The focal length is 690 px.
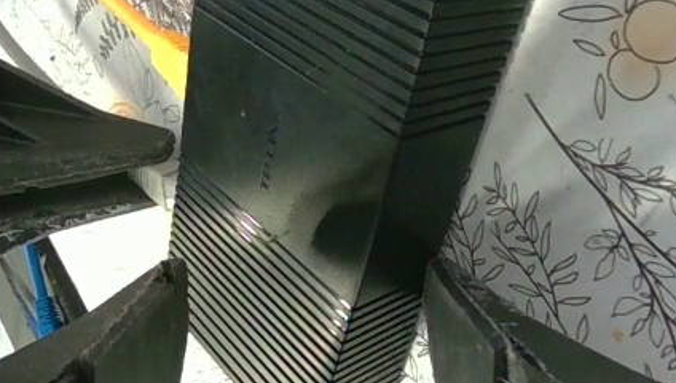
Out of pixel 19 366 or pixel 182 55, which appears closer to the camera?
pixel 19 366

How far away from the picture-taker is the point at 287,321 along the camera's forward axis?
0.157 meters

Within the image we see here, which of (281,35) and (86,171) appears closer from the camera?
(281,35)

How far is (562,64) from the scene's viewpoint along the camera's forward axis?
120 millimetres

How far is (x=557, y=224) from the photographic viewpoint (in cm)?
12.9

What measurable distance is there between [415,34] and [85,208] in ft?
0.455

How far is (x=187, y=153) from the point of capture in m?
0.170

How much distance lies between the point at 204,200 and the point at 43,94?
91 mm

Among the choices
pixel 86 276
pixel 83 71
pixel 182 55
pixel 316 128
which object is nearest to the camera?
pixel 316 128

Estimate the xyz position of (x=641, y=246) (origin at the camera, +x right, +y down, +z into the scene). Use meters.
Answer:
(0.051, 0.009, 0.118)

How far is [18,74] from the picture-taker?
225mm

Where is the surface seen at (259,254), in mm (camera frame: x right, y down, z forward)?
(-18, 14, 159)

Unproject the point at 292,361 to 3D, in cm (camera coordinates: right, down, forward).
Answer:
(-1.1, 3.9, 15.9)

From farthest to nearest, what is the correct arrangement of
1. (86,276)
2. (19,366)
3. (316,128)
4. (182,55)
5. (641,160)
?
(86,276) → (182,55) → (316,128) → (641,160) → (19,366)

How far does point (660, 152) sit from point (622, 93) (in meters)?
0.011

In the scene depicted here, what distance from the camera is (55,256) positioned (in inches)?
13.79

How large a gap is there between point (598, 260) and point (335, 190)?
1.96 inches

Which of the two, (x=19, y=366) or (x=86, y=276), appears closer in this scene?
(x=19, y=366)

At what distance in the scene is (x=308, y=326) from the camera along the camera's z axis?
0.152 metres

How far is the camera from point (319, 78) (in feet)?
0.425

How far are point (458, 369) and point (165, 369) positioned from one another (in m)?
0.052

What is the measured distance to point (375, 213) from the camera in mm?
130

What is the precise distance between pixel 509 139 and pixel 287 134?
0.143 ft
